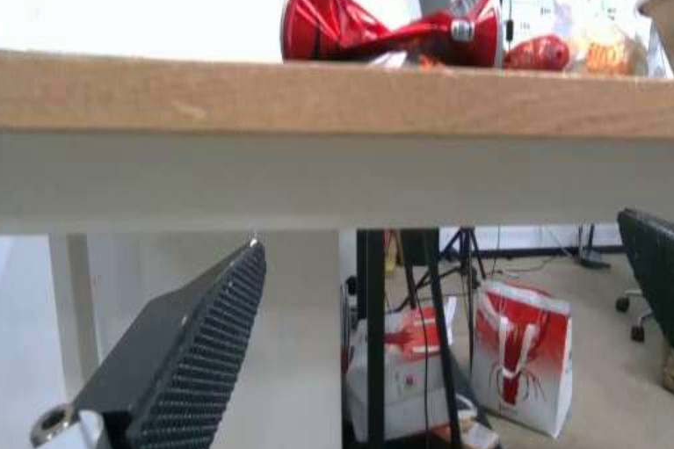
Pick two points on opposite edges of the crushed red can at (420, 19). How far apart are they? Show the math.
True size ~ 12.8 cm
Edge pixels: (283, 19), (500, 19)
Apparent size = 500 - 283 = 217 px
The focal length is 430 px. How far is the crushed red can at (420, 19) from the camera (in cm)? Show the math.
Depth = focal length * true size / apparent size = 430 * 12.8 / 217 = 25.4 cm
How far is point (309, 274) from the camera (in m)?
0.828
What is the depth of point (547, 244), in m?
3.143
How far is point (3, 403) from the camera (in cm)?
76.4
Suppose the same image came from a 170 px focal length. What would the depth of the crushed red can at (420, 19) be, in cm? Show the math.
Depth = focal length * true size / apparent size = 170 * 12.8 / 217 = 10.0 cm
